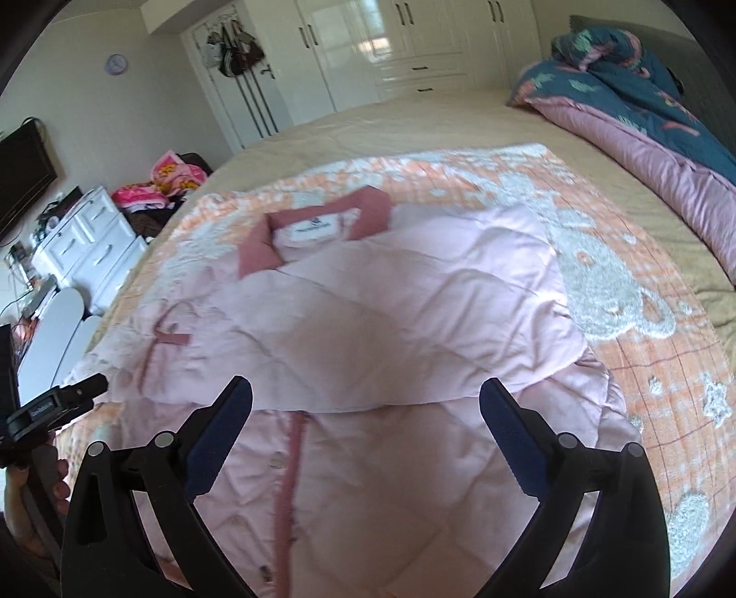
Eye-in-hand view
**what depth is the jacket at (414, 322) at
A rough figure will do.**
22 cm

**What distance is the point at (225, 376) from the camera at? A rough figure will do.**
22 cm

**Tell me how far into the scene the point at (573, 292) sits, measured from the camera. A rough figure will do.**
24 cm

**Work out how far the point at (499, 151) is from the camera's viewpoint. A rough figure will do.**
51 cm

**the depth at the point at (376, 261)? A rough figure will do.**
27 cm

